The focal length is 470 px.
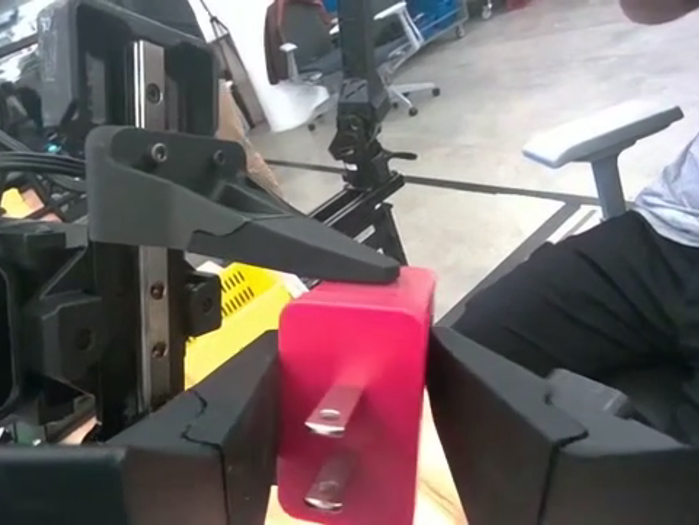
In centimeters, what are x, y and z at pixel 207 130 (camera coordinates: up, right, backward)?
(4.6, -5.0, -16.2)

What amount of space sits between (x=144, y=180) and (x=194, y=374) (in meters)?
0.407

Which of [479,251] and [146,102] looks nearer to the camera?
[146,102]

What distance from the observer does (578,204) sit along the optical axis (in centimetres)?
211.6

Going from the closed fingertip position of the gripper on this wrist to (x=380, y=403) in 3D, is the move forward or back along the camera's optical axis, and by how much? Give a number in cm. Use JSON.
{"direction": "back", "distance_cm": 2.1}

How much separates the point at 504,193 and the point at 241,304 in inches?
82.62

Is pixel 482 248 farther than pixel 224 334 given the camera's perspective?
Yes

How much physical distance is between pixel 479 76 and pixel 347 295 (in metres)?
4.617

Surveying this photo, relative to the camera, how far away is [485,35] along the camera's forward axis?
5.273 meters

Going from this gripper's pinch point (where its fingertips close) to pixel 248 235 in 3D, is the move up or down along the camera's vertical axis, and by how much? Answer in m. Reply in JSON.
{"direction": "up", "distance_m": 0.027}

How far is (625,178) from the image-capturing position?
79.56 inches

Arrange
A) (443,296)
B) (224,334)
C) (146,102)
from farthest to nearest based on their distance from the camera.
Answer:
(443,296), (224,334), (146,102)

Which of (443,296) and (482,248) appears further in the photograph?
(482,248)

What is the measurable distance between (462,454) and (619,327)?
65.2cm

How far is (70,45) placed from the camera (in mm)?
115

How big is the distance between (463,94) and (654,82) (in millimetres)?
1447

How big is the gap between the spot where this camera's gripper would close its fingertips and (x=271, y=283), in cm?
44.8

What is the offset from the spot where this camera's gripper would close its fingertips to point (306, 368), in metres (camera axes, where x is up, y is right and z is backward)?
(0.000, -0.011, 0.019)

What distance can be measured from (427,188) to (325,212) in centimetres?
216.8

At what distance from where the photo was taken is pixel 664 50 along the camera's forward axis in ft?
10.550

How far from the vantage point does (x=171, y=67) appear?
15.3 cm

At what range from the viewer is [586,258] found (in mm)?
707

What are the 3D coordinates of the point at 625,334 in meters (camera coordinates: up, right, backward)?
(-0.095, 0.360, -0.639)

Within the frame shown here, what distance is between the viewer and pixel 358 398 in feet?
0.288

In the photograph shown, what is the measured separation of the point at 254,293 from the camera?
0.579 m

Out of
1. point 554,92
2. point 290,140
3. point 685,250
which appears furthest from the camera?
point 290,140

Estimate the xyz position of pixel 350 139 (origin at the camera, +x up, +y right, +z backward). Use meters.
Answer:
(0.179, 0.000, -0.690)
